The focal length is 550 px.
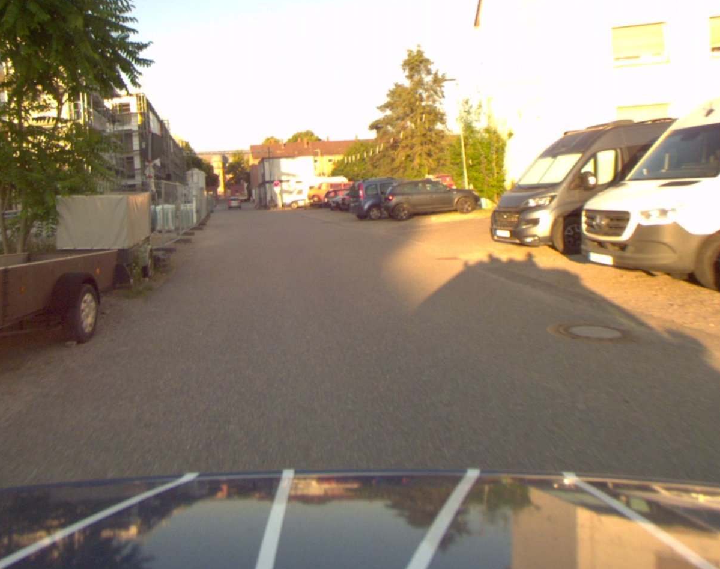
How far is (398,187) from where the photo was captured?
22.4 meters

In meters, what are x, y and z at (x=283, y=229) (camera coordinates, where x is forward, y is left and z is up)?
(23.32, 3.44, 2.39)

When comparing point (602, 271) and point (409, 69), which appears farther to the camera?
point (409, 69)

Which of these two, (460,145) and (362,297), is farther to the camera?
(460,145)

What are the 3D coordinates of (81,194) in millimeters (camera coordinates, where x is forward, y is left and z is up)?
(8615, 4738, 1493)

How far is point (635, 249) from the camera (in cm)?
732

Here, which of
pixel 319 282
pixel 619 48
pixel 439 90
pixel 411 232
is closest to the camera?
pixel 319 282

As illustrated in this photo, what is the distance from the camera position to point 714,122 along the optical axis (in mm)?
7775

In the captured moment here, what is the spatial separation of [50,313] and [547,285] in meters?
7.22

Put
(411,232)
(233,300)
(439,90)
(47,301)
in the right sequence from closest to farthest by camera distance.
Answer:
(47,301), (233,300), (411,232), (439,90)

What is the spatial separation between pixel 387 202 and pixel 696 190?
51.0 ft

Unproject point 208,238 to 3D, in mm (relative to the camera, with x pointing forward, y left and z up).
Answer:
(19964, 5792, 1717)

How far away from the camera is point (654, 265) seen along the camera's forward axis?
7.25m

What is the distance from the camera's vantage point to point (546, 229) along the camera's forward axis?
1083 centimetres

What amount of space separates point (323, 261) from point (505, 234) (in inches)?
156

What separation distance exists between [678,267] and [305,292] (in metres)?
5.09

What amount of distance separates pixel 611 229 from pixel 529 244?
138 inches

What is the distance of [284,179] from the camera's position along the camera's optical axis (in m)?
61.0

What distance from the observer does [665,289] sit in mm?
8271

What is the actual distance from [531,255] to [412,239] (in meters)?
4.44

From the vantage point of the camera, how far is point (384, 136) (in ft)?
258

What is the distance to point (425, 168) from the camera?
7191 cm
